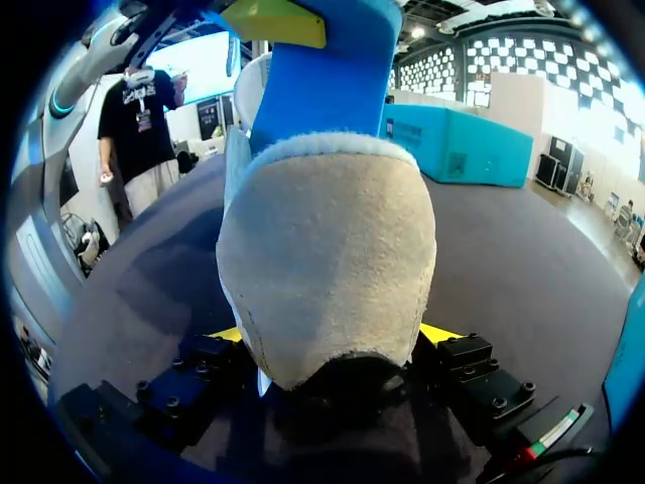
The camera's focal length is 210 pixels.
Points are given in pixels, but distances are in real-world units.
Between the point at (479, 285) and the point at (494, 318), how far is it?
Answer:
They're about 36 millimeters apart.
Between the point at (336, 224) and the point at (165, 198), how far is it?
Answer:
They're about 549 millimeters apart.
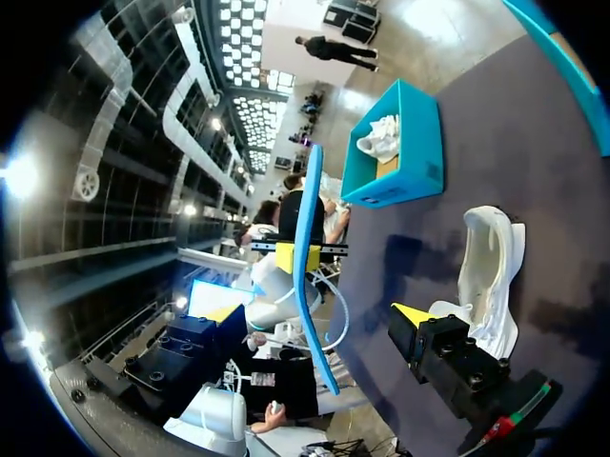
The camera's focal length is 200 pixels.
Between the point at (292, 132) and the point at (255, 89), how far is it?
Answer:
They're about 2359 millimeters apart.
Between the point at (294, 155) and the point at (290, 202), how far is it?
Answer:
They're about 7876 millimeters apart.
